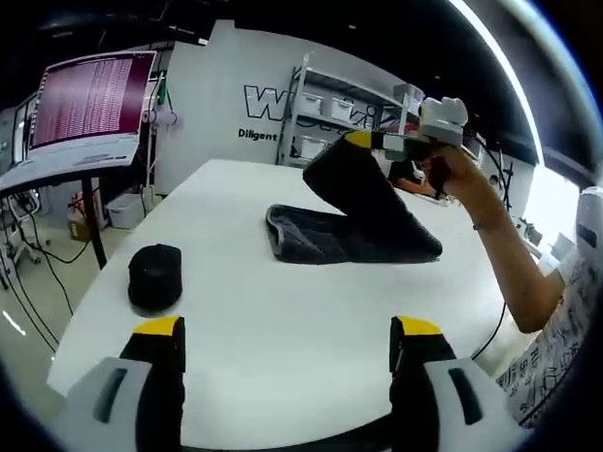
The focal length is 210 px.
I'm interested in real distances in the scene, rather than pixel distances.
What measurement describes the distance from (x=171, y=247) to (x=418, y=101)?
3465 mm

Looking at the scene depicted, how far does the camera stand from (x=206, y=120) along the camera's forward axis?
218.8cm

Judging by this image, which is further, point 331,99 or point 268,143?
point 268,143

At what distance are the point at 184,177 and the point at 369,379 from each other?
2.898 meters

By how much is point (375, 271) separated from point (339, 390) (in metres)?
0.210

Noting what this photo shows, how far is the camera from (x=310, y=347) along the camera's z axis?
163mm

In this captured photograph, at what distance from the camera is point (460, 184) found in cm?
21.3

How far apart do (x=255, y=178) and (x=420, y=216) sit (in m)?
0.670

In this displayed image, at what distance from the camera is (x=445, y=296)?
26.2 centimetres

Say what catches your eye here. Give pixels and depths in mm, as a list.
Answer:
- white desk (282, 311): 199 mm
- towel (350, 234): 387 mm

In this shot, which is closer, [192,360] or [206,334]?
[192,360]

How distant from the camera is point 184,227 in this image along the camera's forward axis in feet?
1.020

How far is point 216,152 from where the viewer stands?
2.434 metres

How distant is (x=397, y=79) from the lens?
2650 mm

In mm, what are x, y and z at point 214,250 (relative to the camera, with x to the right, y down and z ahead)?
(-124, 35, 272)

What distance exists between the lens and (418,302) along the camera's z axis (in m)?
0.244

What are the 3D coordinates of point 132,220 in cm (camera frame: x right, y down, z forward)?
(-162.8, -5.2, 148.6)

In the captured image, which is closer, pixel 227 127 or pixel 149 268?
pixel 149 268
